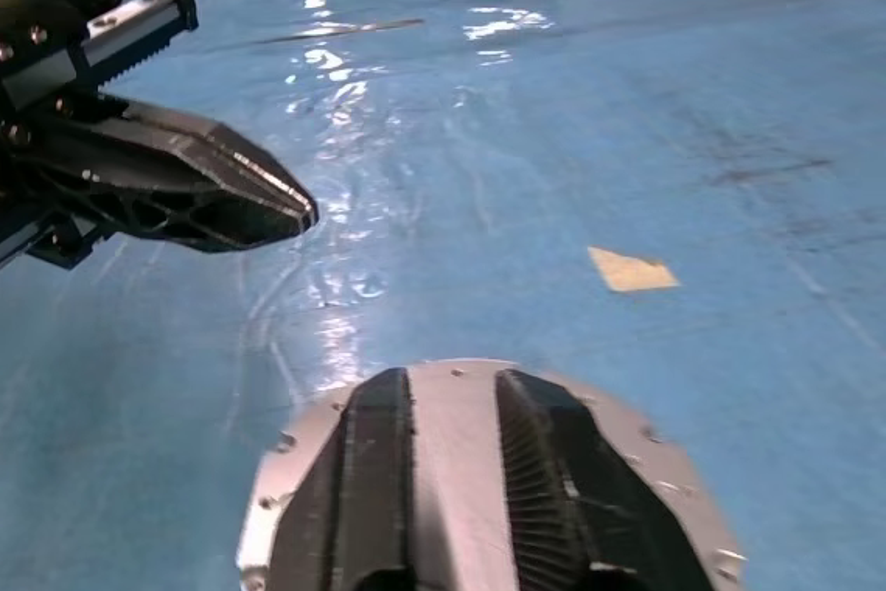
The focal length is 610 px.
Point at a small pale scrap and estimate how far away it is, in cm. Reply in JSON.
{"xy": [625, 272], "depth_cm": 23.1}
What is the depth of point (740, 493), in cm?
16.4
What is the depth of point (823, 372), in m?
0.189
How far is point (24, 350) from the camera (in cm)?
23.6
